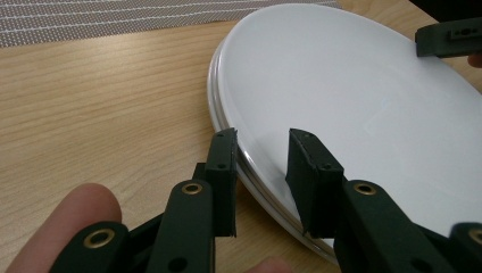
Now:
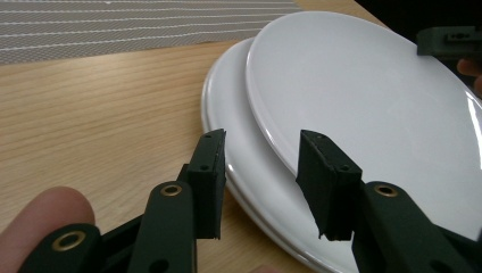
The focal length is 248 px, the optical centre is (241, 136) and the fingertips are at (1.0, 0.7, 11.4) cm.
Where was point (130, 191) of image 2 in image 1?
[132, 176]
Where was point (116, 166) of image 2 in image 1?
[118, 150]
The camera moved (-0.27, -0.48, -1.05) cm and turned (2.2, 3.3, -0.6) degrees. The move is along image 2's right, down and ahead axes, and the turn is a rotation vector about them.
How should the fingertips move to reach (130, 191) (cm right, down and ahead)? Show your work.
Same point in image 1: (132, 176)
Lens distortion: small
Without the rotation = (132, 176) rotated by (-2.2, -3.3, 0.6) degrees = (113, 186)
Disparity in x = 113 − 130 = -17 px
Pixels from centre = 113 − 241 = -128 px
Depth = (focal length × move right − pixels from centre × move ahead) ÷ disparity = (248 × (-0.27) − (-128) × (-1.05)) ÷ (-17) = (-66.96 − 134.4) ÷ (-17) = -201.36 ÷ (-17) = 11.8 cm
Right of the camera = (x − centre x) × depth ÷ focal length = (130 − 241) × 11.8 ÷ 248 = -5.3 cm
Down from the camera = (y − centre y) × depth ÷ focal length = (191 − 136) × 11.8 ÷ 248 = 2.6 cm
Offset = (right, down, depth) − fingertips = (-5.3, 2.6, 11.8) − (1.0, 0.7, 11.4) = (-6.3, 1.9, 0.4) cm
If I closed now, would that point be between the fingertips? no
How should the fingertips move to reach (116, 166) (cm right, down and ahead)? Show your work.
Same point in image 1: (118, 150)
Lens distortion: small
Without the rotation = (118, 150) rotated by (-2.2, -3.3, 0.6) degrees = (99, 159)
Disparity in x = 99 − 116 = -17 px
Pixels from centre = 99 − 241 = -142 px
Depth = (focal length × move right − pixels from centre × move ahead) ÷ disparity = (248 × (-0.27) − (-142) × (-1.05)) ÷ (-17) = (-66.96 − 149.1) ÷ (-17) = -216.06 ÷ (-17) = 12.7 cm
Right of the camera = (x − centre x) × depth ÷ focal length = (116 − 241) × 12.7 ÷ 248 = -6.4 cm
Down from the camera = (y − centre y) × depth ÷ focal length = (166 − 136) × 12.7 ÷ 248 = 1.5 cm
Offset = (right, down, depth) − fingertips = (-6.4, 1.5, 12.7) − (1.0, 0.7, 11.4) = (-7.4, 0.8, 1.3) cm
If I closed now, would that point be between the fingertips? no
